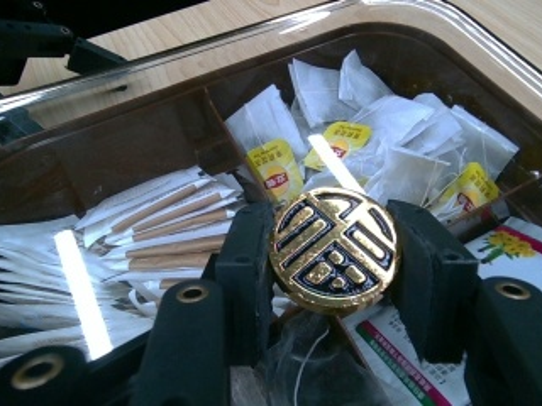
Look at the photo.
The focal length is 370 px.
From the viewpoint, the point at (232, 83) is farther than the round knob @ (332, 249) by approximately 111mm.
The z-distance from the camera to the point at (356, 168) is 162mm.
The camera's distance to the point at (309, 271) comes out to 88mm.
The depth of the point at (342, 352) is 123mm.
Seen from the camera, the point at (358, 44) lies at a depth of 215mm.
